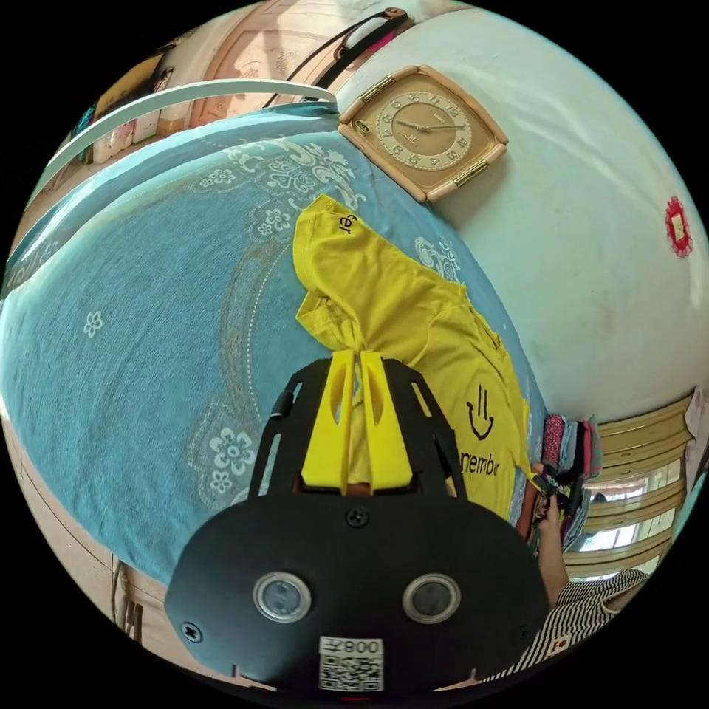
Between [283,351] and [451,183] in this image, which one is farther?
[451,183]

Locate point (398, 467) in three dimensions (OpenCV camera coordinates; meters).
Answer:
(0.014, 0.036, 0.065)

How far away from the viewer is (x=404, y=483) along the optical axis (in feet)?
0.203

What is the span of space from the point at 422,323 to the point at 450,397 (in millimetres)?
184

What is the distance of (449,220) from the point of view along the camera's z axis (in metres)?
0.758

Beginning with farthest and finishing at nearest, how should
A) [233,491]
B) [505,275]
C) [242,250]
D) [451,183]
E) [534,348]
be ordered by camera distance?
[534,348] → [505,275] → [451,183] → [242,250] → [233,491]

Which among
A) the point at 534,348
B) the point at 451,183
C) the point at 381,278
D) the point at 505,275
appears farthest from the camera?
the point at 534,348

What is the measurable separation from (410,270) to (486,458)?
576mm

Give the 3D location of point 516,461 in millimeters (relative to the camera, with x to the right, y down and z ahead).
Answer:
(662, 414, 646)

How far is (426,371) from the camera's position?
1.349ft

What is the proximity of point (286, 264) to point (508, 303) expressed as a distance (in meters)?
1.158

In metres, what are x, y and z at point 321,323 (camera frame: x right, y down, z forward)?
(-0.050, -0.053, 0.292)

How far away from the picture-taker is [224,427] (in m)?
0.202

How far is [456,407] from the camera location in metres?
0.463

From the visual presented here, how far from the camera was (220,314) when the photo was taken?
0.220m

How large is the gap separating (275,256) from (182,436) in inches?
10.64

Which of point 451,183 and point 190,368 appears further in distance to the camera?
point 451,183

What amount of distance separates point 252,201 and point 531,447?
5.065 ft

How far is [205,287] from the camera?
8.34 inches

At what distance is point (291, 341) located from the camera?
0.269 m

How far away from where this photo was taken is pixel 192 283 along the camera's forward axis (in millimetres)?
202

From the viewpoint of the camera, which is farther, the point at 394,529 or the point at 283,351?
the point at 283,351
